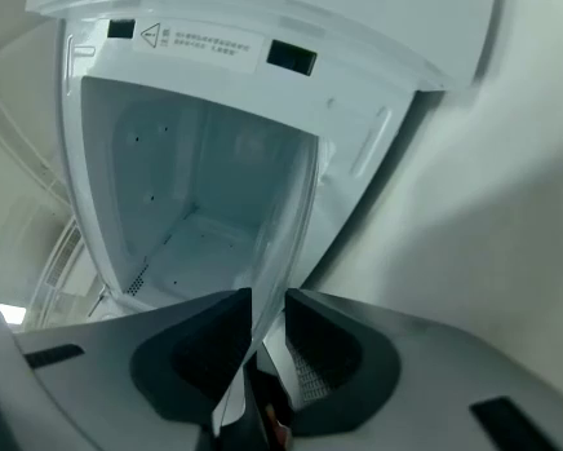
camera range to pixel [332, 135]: 0.09 meters
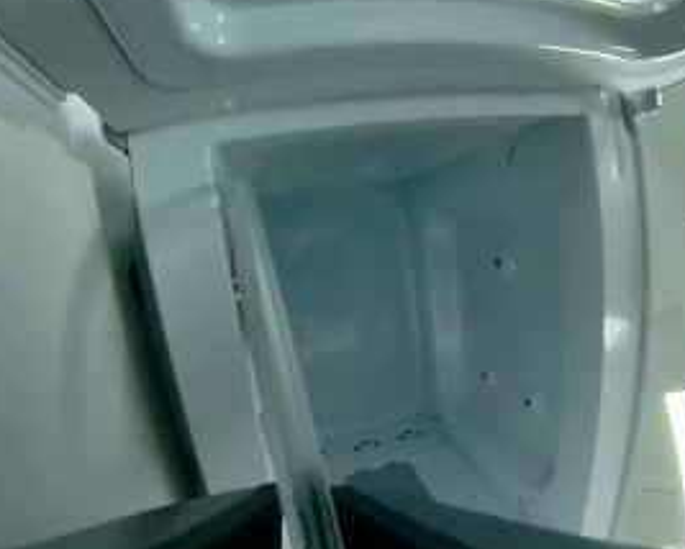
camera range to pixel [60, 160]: 0.11 meters
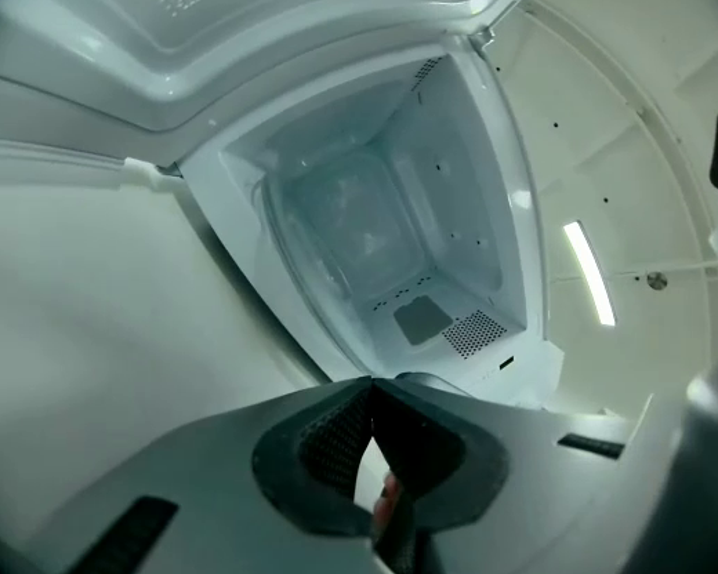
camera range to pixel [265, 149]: 0.15 meters
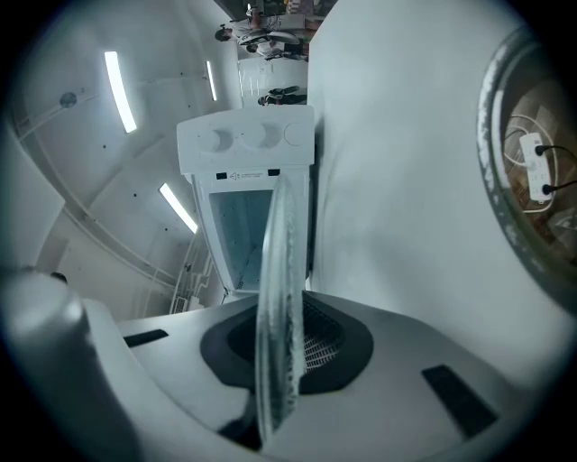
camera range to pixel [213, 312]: 0.07 meters
